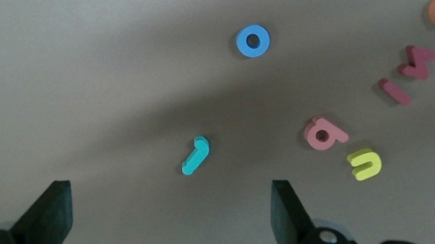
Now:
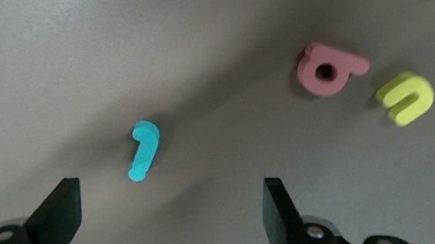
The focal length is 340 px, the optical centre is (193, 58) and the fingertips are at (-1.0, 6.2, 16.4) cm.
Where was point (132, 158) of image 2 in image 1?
[187, 158]
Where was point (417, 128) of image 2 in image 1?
[366, 184]
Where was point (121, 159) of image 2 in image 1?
[178, 157]
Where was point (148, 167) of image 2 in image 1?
[196, 167]
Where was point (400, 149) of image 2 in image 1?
[353, 196]
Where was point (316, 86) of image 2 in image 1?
[314, 142]
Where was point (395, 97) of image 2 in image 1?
[358, 161]
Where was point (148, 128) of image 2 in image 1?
[205, 142]
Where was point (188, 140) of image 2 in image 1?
[226, 156]
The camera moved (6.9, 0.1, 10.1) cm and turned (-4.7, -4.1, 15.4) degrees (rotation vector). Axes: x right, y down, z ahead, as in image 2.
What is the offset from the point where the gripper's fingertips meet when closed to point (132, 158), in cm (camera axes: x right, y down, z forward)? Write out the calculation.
Same point in image 1: (187, 158)
Lens distortion: small
With the camera's turn undone = (187, 158) rotated by (4.7, 4.1, -15.4) degrees = (234, 124)
Parallax in x = 234 − 132 = 102 px
Pixels from centre = 234 − 193 = 41 px
Depth = (focal length × move right − pixels from centre × move ahead) ÷ parallax = (340 × 6.9 − 41 × 10.1) ÷ 102 = (2346 − 414.1) ÷ 102 = 1931.9 ÷ 102 = 18.9 cm
Right of the camera = (x − centre x) × depth ÷ focal length = (132 − 193) × 18.9 ÷ 340 = -3.4 cm
Down from the camera = (y − centre y) × depth ÷ focal length = (158 − 58) × 18.9 ÷ 340 = 5.6 cm
From the fingertips = (right, down, depth) − fingertips = (-3.4, 5.6, 18.9) − (-1.0, 6.2, 16.4) = (-2.4, -0.6, 2.5) cm
Between the fingers? no
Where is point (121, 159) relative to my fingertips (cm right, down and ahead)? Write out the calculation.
Same point in image 1: (178, 157)
Lens distortion: small
With the camera's turn undone = (178, 157) rotated by (4.7, 4.1, -15.4) degrees = (225, 125)
Parallax in x = 225 − 121 = 104 px
Pixels from centre = 225 − 193 = 32 px
Depth = (focal length × move right − pixels from centre × move ahead) ÷ parallax = (340 × 6.9 − 32 × 10.1) ÷ 104 = (2346 − 323.2) ÷ 104 = 2022.8 ÷ 104 = 19.4 cm
Right of the camera = (x − centre x) × depth ÷ focal length = (121 − 193) × 19.4 ÷ 340 = -4.1 cm
Down from the camera = (y − centre y) × depth ÷ focal length = (159 − 58) × 19.4 ÷ 340 = 5.8 cm
From the fingertips = (right, down, depth) − fingertips = (-4.1, 5.8, 19.4) − (-1.0, 6.2, 16.4) = (-3.1, -0.4, 3.0) cm
Between the fingers? no
